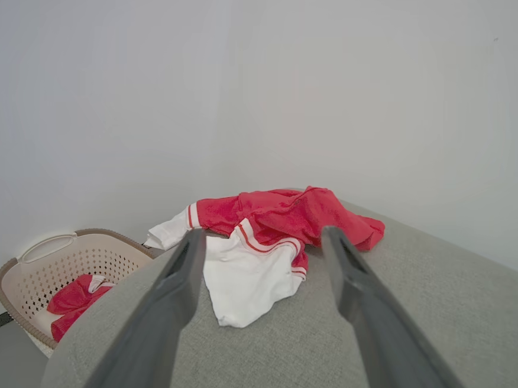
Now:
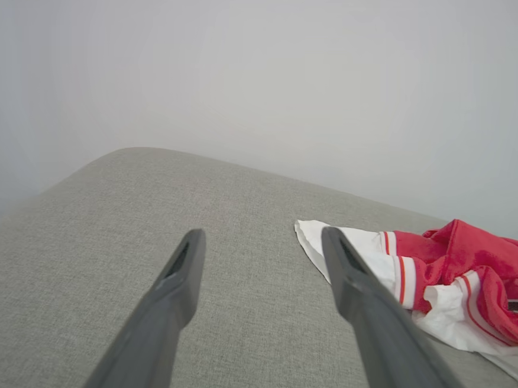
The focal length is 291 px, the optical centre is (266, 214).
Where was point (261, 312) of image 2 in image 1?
hidden
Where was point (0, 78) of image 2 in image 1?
[203, 122]
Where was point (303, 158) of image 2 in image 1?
[452, 221]
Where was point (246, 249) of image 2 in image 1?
[410, 296]
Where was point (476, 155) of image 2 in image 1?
out of view
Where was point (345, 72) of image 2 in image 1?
[516, 142]
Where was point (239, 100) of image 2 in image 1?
[395, 158]
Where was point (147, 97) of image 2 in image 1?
[310, 147]
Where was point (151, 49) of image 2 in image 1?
[323, 109]
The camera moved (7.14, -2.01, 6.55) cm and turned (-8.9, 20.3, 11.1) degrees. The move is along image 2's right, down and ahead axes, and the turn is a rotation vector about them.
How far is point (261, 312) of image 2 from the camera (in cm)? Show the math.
In image 1: hidden, so can't triangulate
Depth by eye ~ 25.9 cm
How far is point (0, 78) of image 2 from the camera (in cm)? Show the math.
In image 1: (203, 122)
Lens distortion: too large to triangulate
Depth by eye ~ 61.2 cm
